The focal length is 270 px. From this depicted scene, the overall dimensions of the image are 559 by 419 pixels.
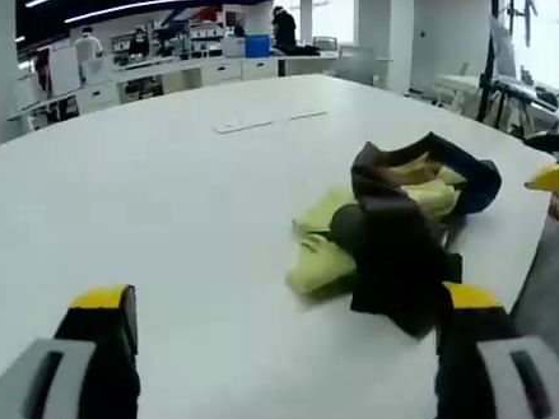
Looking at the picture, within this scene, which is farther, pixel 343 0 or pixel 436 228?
pixel 343 0

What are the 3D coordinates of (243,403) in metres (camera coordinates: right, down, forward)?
(-0.024, 0.132, 0.146)

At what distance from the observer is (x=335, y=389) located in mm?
153

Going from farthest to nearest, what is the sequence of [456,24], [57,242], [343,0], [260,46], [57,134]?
[343,0]
[456,24]
[260,46]
[57,134]
[57,242]

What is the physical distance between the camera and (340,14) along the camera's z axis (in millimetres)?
4367

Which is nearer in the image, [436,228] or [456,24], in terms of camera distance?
[436,228]

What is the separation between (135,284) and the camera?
0.227 meters

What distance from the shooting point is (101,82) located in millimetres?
1765

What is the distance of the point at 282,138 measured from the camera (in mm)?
534

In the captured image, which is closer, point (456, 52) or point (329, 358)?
point (329, 358)

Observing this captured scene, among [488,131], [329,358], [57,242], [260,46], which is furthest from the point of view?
[260,46]

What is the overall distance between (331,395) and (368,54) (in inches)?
129.73

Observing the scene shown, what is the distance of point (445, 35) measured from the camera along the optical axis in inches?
129.94

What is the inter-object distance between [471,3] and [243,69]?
4125mm

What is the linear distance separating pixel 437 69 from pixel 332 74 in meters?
2.562

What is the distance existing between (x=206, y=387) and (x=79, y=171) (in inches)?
19.37

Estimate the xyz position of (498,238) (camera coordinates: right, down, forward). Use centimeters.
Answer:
(27.5, 4.8, 25.5)

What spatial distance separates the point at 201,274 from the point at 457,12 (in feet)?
17.344

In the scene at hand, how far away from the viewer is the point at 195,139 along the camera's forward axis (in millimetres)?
542

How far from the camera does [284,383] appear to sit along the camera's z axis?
0.159 metres

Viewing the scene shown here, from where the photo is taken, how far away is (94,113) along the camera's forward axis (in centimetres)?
85.7

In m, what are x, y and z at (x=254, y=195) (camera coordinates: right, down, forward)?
(-0.034, -0.019, 0.357)

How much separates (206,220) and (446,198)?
0.267m
